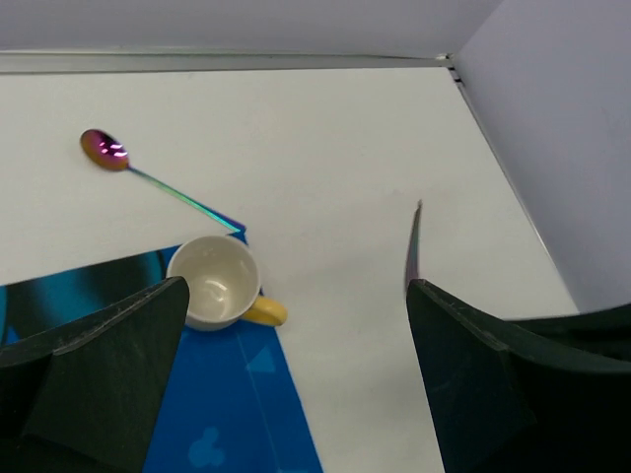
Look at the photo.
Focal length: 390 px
> With x counting up from the image's left edge, would assigning the iridescent spoon at [104, 150]'s x to the cup at [212, 282] by mistake give an x that is too large or too small?
Too small.
> Turn this photo 90° to the right: does the cup at [212, 282] end up above or below the iridescent spoon at [104, 150]?
Below.
> Measuring distance in pixels from the image's bottom edge, which of the iridescent spoon at [104, 150] or the cup at [212, 282] is farther?
The iridescent spoon.
> If this image loads line by line from the top down, which of the cup at [212, 282] or the iridescent spoon at [104, 150] appears on screen first?
The iridescent spoon.
